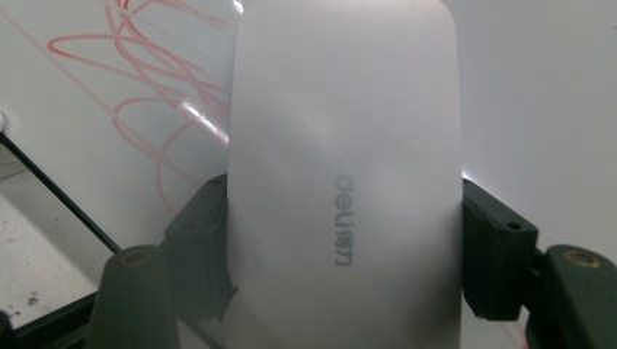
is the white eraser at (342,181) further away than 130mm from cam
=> no
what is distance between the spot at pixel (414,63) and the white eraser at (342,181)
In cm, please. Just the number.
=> 3.6
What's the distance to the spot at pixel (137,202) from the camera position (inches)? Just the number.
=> 4.5
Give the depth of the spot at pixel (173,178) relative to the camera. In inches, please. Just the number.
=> 4.5
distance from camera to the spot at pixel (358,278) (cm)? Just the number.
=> 7.9
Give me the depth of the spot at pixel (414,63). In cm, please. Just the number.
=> 8.1
